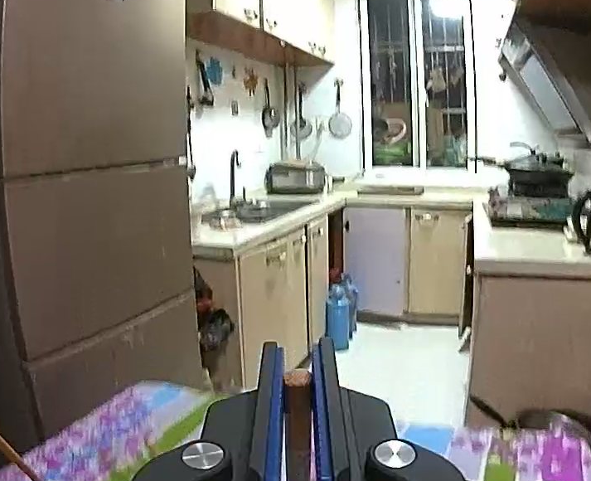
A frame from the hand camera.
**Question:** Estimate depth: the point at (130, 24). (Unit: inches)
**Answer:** 40.7 in

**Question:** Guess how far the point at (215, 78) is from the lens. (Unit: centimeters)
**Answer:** 262.0 cm

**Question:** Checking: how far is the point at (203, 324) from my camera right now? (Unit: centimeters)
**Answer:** 176.3 cm

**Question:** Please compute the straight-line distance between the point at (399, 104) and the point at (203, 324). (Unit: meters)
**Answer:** 2.302 m

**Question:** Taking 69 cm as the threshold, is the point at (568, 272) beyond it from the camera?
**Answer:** Yes

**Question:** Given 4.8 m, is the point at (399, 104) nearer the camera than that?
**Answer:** Yes

